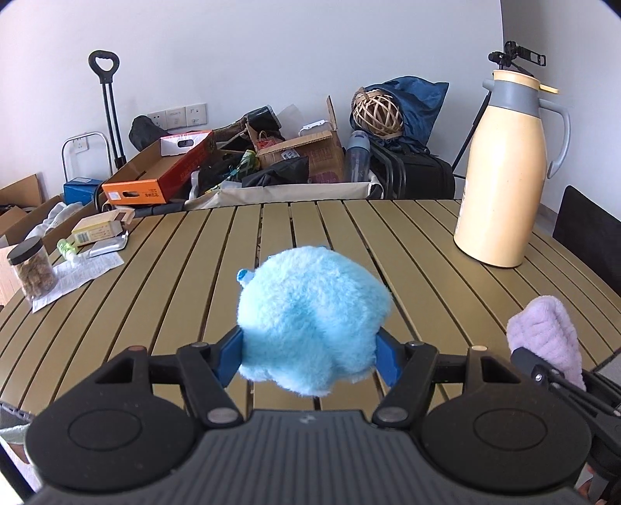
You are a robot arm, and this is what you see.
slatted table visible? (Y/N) Y
